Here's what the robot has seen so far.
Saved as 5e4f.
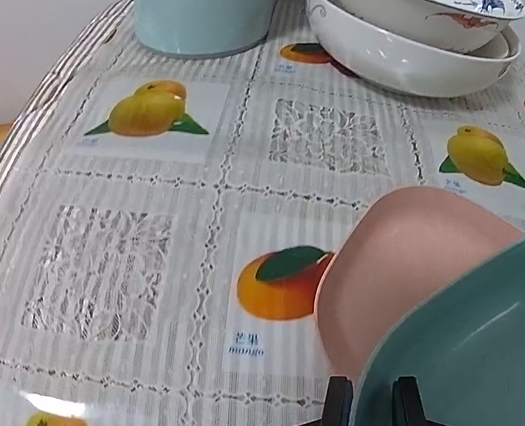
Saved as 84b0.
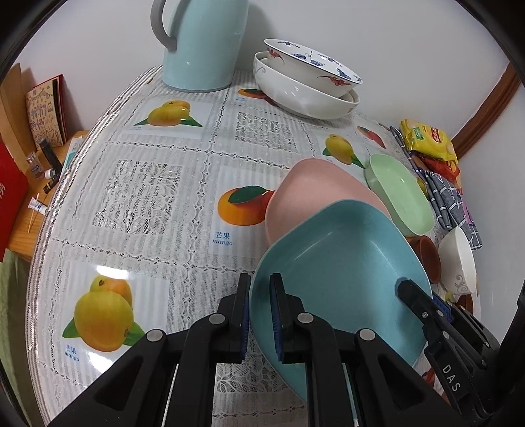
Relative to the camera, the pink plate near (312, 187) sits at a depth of 0.200 meters.
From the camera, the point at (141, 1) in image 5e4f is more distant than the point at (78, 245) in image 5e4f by 0.103 meters.
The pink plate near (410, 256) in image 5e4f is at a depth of 0.227 meters.
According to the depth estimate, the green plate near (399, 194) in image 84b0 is 0.286 meters from the camera.
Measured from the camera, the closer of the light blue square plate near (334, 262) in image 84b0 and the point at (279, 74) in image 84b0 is the light blue square plate near (334, 262) in image 84b0.
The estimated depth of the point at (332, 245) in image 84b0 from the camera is 0.154 meters.
